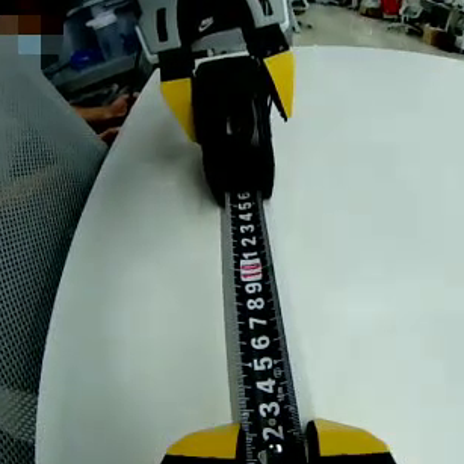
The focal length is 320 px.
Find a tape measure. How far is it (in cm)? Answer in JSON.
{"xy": [260, 365], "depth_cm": 12.7}
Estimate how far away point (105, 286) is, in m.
0.172
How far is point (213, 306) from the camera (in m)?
0.162
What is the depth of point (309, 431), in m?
0.102
